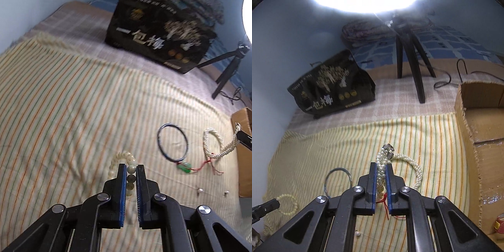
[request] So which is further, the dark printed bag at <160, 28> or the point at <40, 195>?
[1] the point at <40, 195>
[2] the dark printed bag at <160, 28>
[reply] 2
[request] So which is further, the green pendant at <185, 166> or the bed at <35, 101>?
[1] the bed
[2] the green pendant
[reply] 2
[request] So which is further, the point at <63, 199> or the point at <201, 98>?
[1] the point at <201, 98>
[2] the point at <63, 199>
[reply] 1
